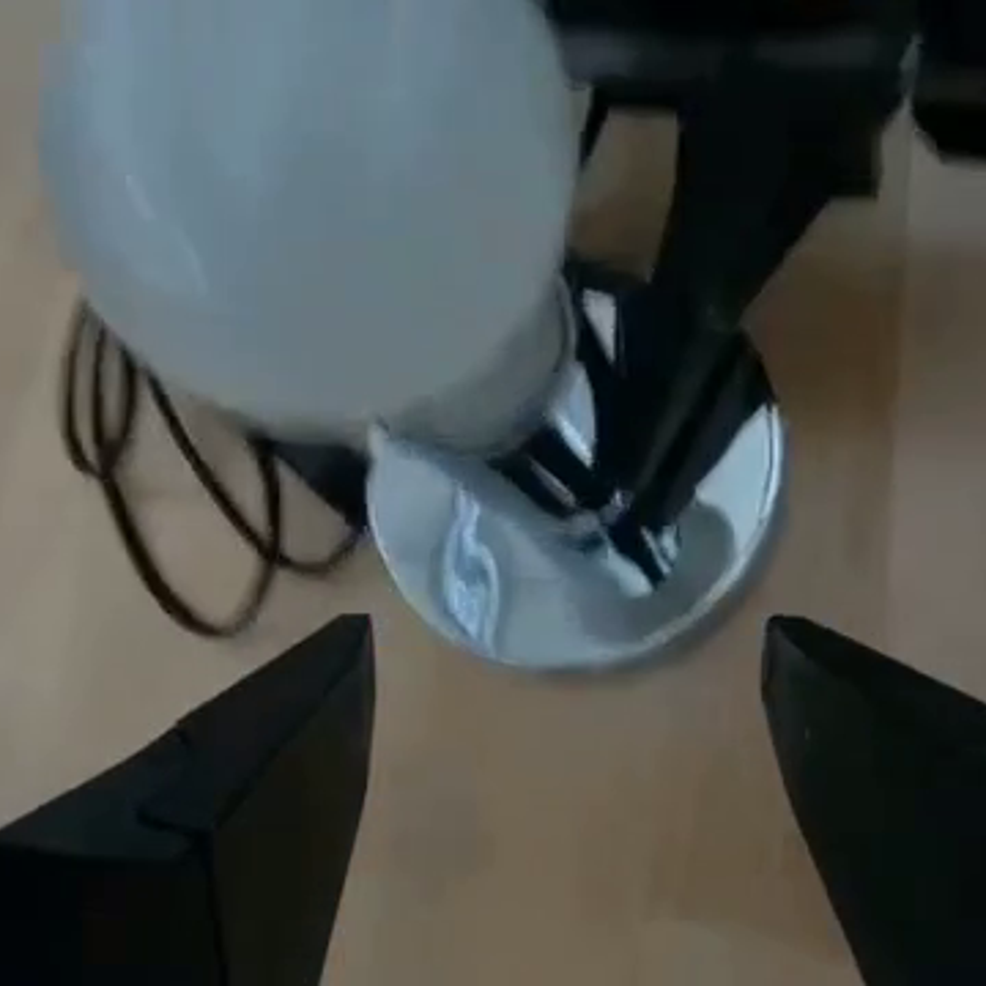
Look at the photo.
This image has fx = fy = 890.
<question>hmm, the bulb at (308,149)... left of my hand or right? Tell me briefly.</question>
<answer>Looks like left.</answer>
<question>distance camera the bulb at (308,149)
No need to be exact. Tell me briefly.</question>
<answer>Roughly 8 centimetres.</answer>
